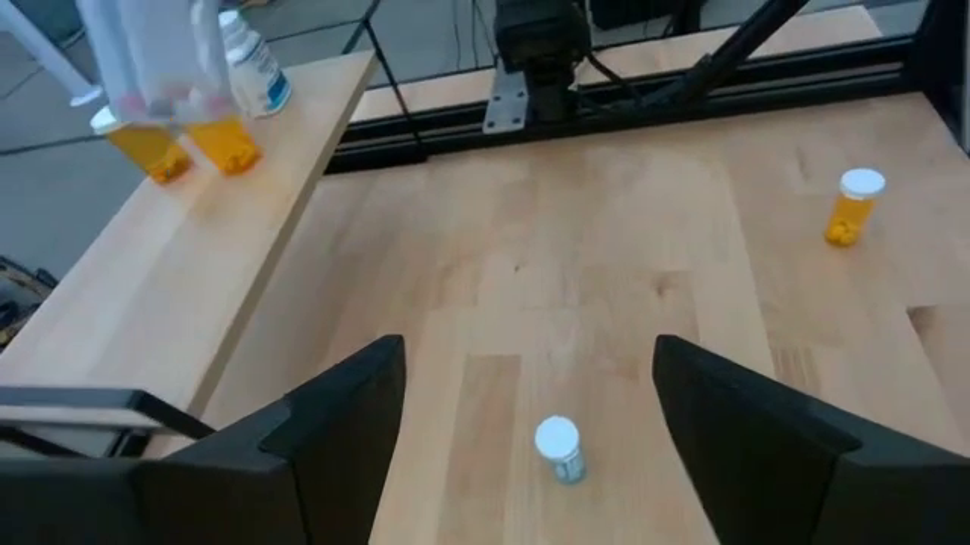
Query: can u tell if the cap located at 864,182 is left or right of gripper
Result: Right, as far as I can tell.
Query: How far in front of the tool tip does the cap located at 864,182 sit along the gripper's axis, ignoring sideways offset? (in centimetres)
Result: Looks like 25.6 centimetres.
